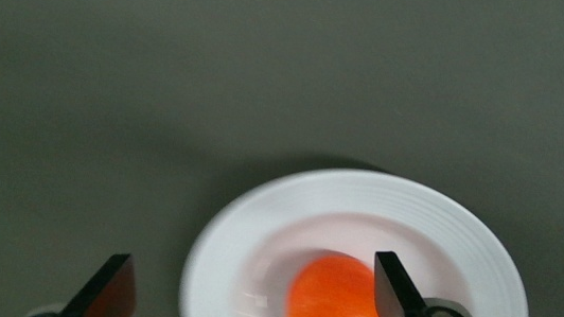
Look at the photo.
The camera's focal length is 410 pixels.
[request] lateral offset of the orange at (333, 311) from the end effector's fingertips. Round it. Say it as you would aloud.
[reply] right by four centimetres
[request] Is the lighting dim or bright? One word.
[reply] Dim
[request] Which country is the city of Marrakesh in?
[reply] Morocco
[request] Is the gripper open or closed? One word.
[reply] Open
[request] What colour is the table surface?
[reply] The surface is dark grey.
